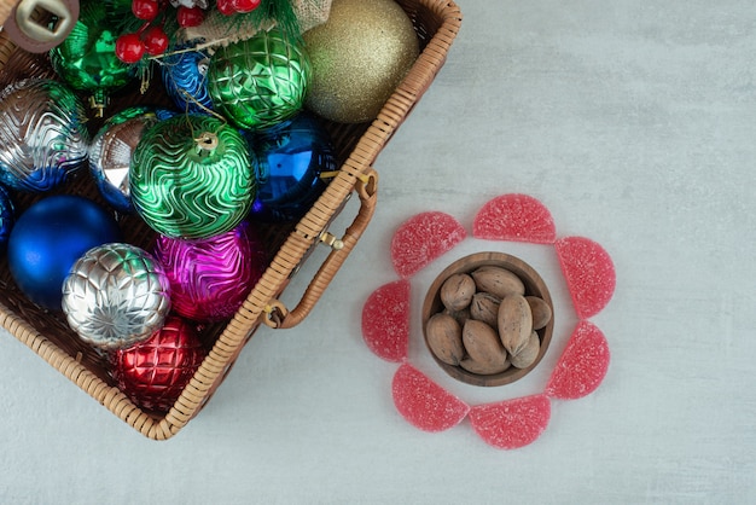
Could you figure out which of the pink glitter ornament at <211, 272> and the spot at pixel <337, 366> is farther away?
the spot at pixel <337, 366>
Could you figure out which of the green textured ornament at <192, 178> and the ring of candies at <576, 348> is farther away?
the ring of candies
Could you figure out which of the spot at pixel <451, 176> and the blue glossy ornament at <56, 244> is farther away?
the spot at pixel <451, 176>
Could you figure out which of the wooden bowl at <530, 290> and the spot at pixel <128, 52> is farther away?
the wooden bowl at <530, 290>
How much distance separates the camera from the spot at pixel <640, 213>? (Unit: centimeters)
78.6 cm
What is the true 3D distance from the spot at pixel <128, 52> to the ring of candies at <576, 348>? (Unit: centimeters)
35.0 cm
